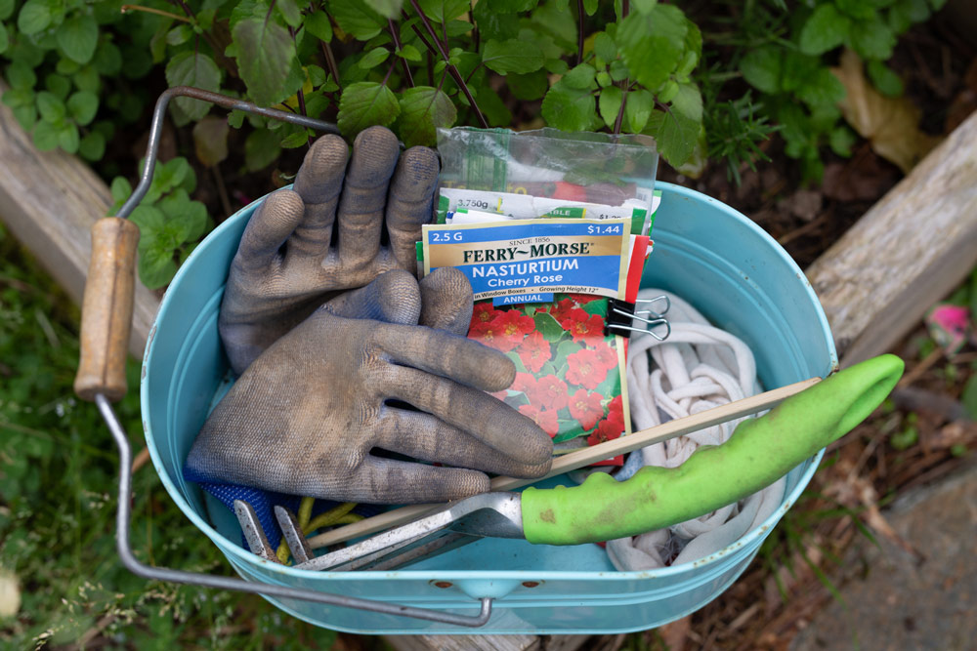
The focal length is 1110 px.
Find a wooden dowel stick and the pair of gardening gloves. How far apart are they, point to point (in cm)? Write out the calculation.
Wooden dowel stick: pixel (582, 460), depth ≈ 46.5 cm
Pair of gardening gloves: pixel (357, 346), depth ≈ 46.1 cm
Gap in the image plane ≈ 10.5 cm
Depth gap = 46.5 - 46.1 = 0.4 cm
Straight-line distance = √(gap in the image plane² + depth gap²) = √(10.5² + 0.4²) = 10.5 cm
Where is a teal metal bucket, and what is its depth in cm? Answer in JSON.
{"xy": [502, 569], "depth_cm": 50.8}
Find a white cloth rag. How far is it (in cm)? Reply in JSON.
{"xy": [675, 396], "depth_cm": 51.4}
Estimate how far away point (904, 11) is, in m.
0.584
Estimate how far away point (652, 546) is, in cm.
49.8
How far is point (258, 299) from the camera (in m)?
0.481
